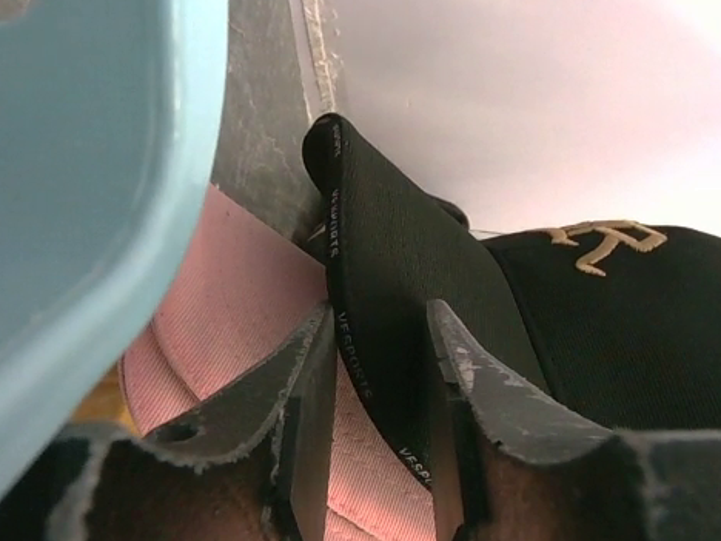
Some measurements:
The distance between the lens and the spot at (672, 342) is 19.3 centimetres.
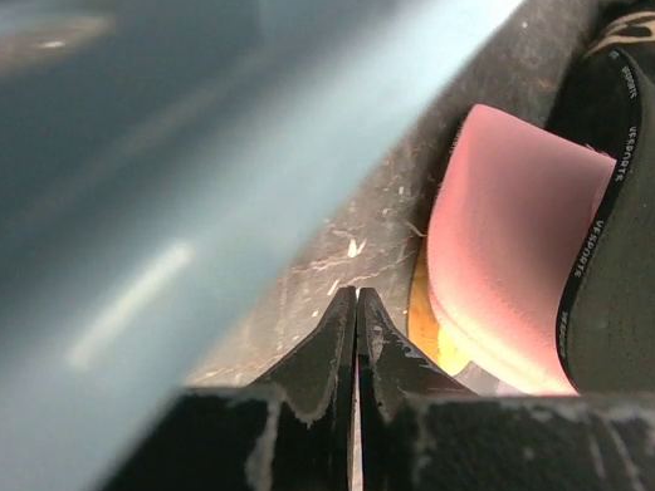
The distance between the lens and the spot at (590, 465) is 3.0 centimetres.
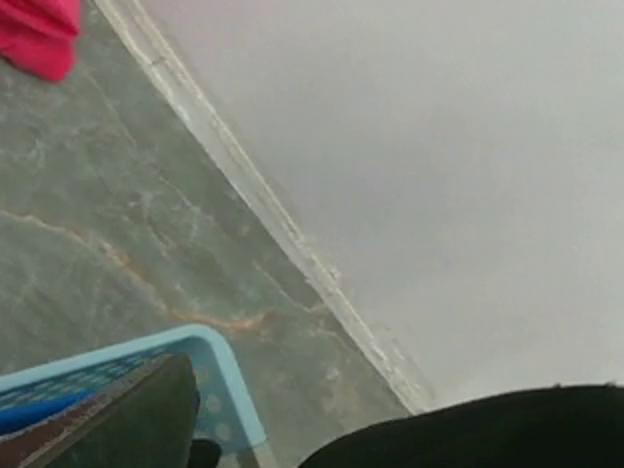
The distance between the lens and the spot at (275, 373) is 52.1 centimetres.
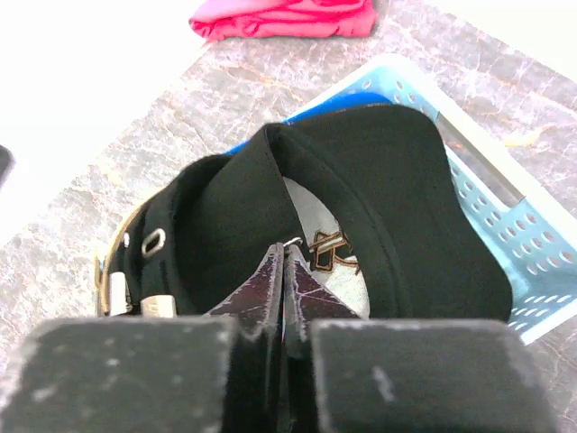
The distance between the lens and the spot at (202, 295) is 19.1 centimetres.
